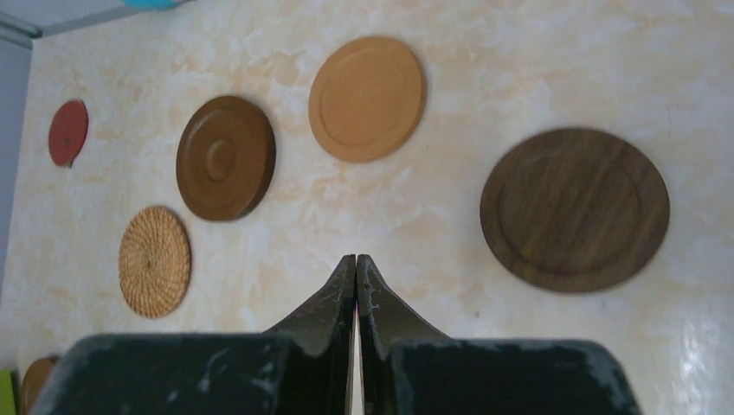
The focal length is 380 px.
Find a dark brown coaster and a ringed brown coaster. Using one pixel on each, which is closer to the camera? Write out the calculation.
Dark brown coaster: at (225, 160), depth: about 32.1 cm
Ringed brown coaster: at (574, 209), depth: about 19.9 cm
Comparison: 19.9 < 32.1
Closer to the camera: ringed brown coaster
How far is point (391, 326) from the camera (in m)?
0.079
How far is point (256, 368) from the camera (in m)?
0.032
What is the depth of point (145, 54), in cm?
39.4
